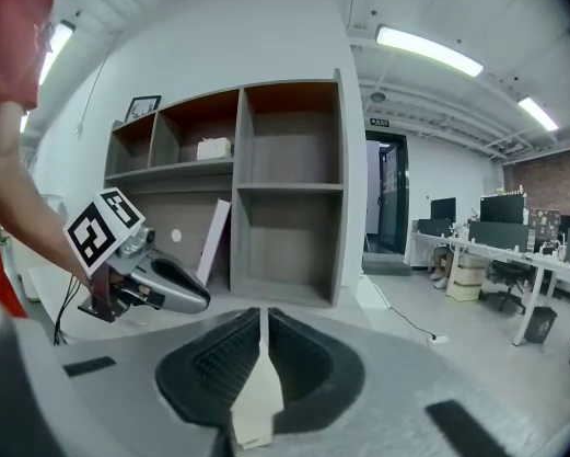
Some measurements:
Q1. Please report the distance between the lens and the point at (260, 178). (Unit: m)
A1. 0.494 m

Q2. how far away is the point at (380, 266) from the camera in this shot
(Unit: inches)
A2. 111.3 in

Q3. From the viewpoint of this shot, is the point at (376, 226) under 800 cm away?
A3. yes

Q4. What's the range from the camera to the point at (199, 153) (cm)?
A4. 37.6 cm

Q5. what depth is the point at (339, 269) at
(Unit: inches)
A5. 14.5 in

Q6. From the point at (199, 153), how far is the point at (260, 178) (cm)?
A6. 19.4 cm

